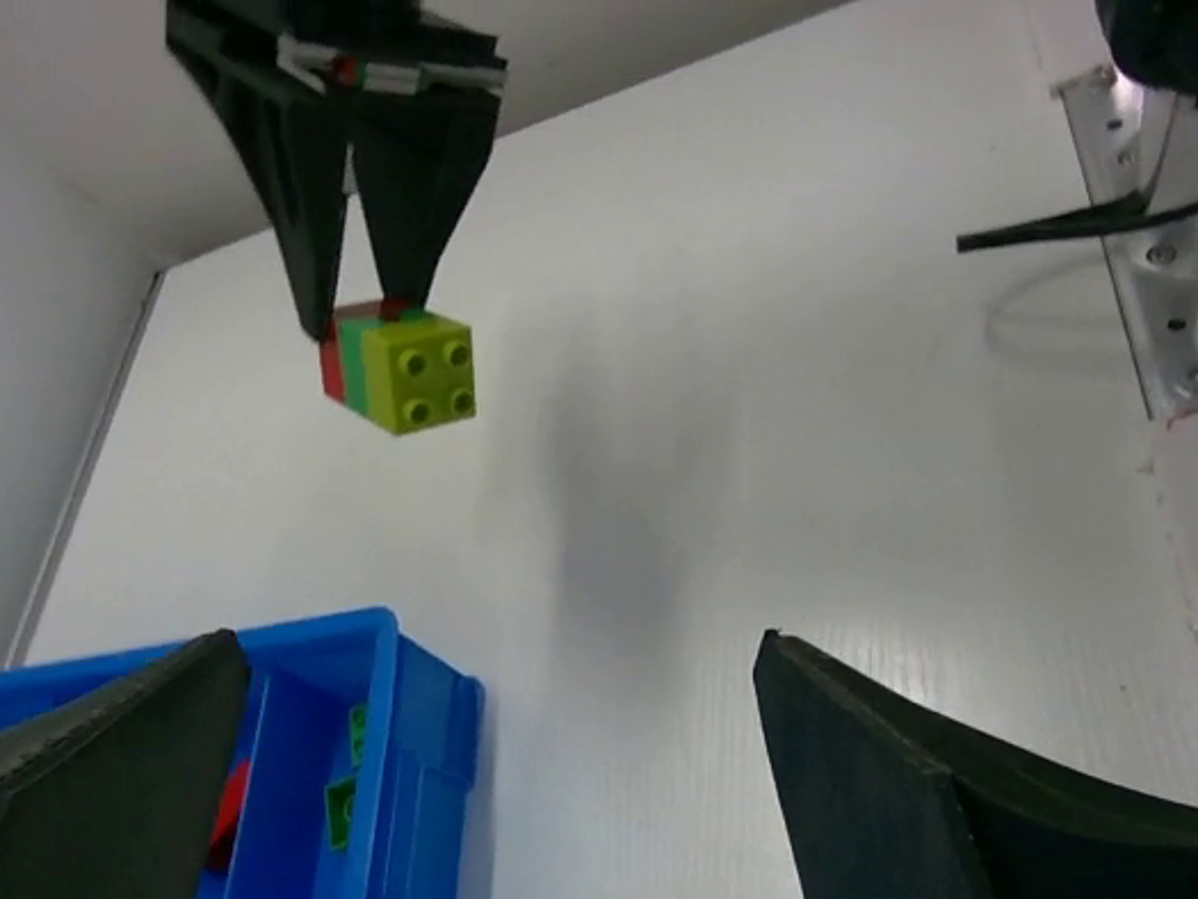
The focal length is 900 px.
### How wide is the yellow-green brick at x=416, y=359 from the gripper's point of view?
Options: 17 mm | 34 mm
34 mm

